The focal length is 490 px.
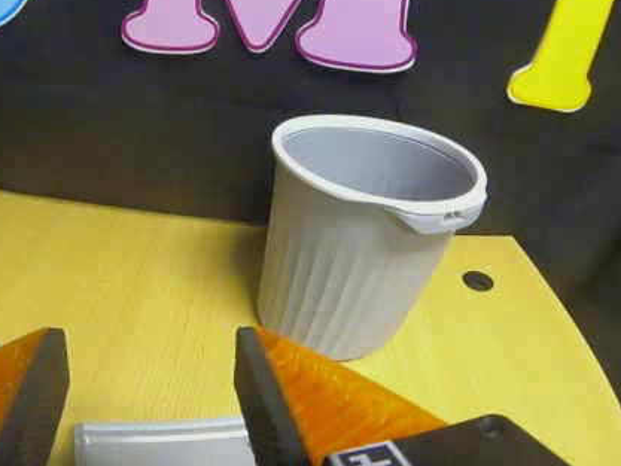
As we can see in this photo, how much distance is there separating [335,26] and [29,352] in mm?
520

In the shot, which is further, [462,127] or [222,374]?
[462,127]

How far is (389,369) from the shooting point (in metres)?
0.524

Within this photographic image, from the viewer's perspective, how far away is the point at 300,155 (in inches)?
21.24

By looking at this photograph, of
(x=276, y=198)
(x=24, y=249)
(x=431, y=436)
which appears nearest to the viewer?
(x=431, y=436)

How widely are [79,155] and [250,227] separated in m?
0.286

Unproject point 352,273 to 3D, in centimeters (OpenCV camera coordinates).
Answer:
(4.0, 4.3, 44.5)

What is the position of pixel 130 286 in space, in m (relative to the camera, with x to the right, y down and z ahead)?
(-0.219, 0.082, 0.566)

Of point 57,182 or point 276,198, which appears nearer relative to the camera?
point 276,198

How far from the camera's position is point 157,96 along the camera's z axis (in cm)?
56.3

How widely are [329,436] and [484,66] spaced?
1.972ft

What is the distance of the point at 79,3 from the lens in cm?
45.1

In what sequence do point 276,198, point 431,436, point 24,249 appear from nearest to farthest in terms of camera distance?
1. point 431,436
2. point 276,198
3. point 24,249

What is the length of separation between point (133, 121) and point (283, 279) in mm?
317

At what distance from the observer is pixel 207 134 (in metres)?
0.613

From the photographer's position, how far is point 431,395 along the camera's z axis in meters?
0.497

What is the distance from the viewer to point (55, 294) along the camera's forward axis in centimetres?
52.2

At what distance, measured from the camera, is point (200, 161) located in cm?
64.3

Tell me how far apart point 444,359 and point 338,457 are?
49.6 centimetres

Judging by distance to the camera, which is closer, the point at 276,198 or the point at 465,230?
the point at 276,198

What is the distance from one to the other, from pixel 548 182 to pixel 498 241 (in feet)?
0.456

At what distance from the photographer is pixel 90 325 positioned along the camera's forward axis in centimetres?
49.2

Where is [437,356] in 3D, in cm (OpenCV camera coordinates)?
(16.0, 17.0, 54.9)
